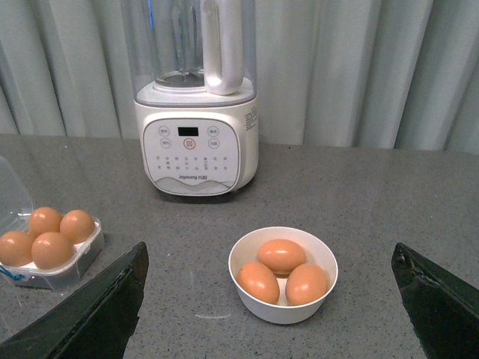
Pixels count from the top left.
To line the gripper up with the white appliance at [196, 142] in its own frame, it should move 7.3 cm left and 9.9 cm down.
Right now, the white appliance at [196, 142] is 35.8 cm from the gripper tips.
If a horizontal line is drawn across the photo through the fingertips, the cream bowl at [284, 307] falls below it.
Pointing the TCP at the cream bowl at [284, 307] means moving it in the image down.
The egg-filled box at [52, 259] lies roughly 33.3 cm from the fingertips.
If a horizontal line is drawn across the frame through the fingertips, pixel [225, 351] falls below it.
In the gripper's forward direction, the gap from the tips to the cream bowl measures 11.1 cm.
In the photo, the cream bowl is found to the right of the gripper.
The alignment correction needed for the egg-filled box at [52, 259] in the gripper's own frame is 22.4 cm left and 17.6 cm down.
